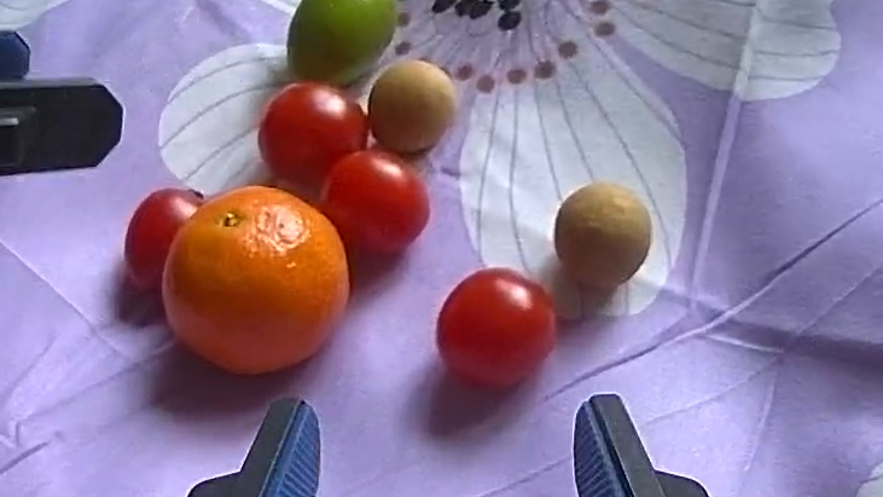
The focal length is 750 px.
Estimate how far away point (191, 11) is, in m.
0.238
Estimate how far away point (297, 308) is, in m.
0.167
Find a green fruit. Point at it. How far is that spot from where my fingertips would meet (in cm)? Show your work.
Where the fingertips would meet: pixel (459, 429), depth ≈ 12.9 cm
Green fruit: pixel (341, 25), depth ≈ 22.8 cm
Ahead = object depth − fingertip depth = 22.8 − 12.9 = 9.9 cm
Right of the fingertips ≈ -3.6 cm
Down from the fingertips ≈ -9.9 cm
Total distance = √(ahead² + right² + down²) = √(9.9² + (-3.6)² + (-9.9)²) = 14.5 cm
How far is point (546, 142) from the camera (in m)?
0.218
